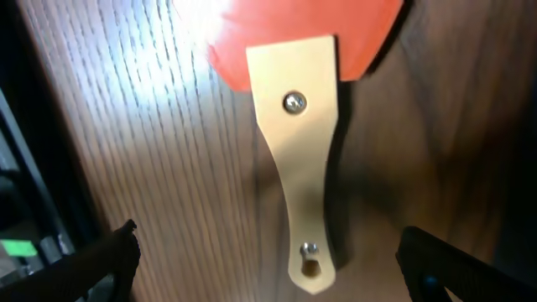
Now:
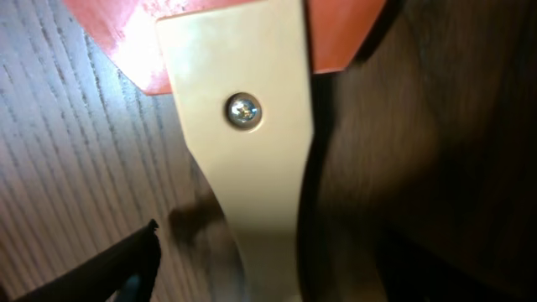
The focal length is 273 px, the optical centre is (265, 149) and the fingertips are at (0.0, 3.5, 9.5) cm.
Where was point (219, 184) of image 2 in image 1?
[276, 150]
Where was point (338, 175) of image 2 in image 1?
[353, 150]
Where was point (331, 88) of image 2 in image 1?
[349, 91]
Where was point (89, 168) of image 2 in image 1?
[182, 140]
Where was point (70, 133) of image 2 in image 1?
[172, 115]
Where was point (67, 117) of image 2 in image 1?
[172, 104]
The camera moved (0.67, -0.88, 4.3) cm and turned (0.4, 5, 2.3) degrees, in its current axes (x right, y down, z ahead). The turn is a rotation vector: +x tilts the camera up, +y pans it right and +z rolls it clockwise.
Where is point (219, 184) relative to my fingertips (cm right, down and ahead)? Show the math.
In image 1: (276, 150)
Lens distortion: small
With the camera's turn undone = (276, 150) rotated by (-0.4, -5, -2.3) degrees = (252, 152)
Parallax in x = 252 - 219 = 33 px
Pixels from centre = 252 - 265 = -13 px
Depth = (focal length × move right - pixels from centre × move ahead) / parallax = (273 × 0.67 - (-13) × 4.3) / 33 = (182.91 - (-55.9)) / 33 = 238.81 / 33 = 7.2 cm
Right of the camera = (x - centre x) × depth / focal length = (219 - 265) × 7.2 / 273 = -1.2 cm
Down from the camera = (y - centre y) × depth / focal length = (184 - 149) × 7.2 / 273 = 0.9 cm
Offset = (right, down, depth) - fingertips = (-1.2, 0.9, 7.2) - (0.0, 3.5, 9.5) = (-1.2, -2.6, -2.3) cm
Between the fingers? no
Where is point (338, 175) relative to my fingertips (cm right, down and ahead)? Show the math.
In image 1: (353, 150)
Lens distortion: small
With the camera's turn undone = (353, 150) rotated by (-0.4, -5, -2.3) degrees = (327, 149)
Parallax in y = 149 - 175 = -26 px
Pixels from centre = 149 - 149 = 0 px
Depth = (focal length × move down - pixels from centre × move ahead) / parallax = (273 × (-0.88) - 0 × 4.3) / (-26) = (-240.24 - 0) / (-26) = -240.24 / (-26) = 9.2 cm
Right of the camera = (x - centre x) × depth / focal length = (338 - 265) × 9.2 / 273 = 2.5 cm
Down from the camera = (y - centre y) × depth / focal length = (175 - 149) × 9.2 / 273 = 0.9 cm
Offset = (right, down, depth) - fingertips = (2.5, 0.9, 9.2) - (0.0, 3.5, 9.5) = (2.5, -2.6, -0.3) cm
Between the fingers? no
